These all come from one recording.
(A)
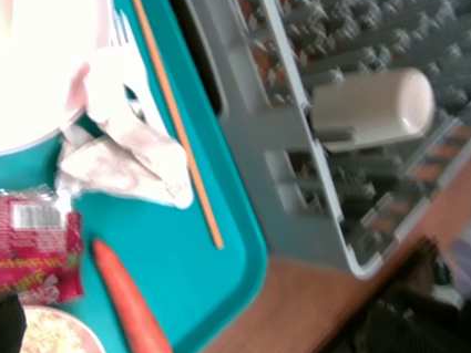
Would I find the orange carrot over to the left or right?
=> Left.
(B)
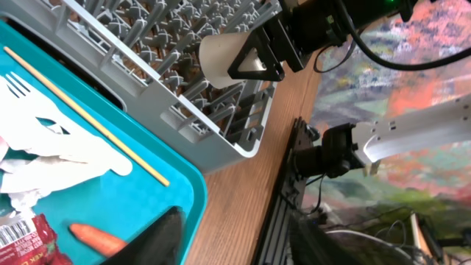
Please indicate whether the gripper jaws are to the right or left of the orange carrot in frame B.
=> Right.
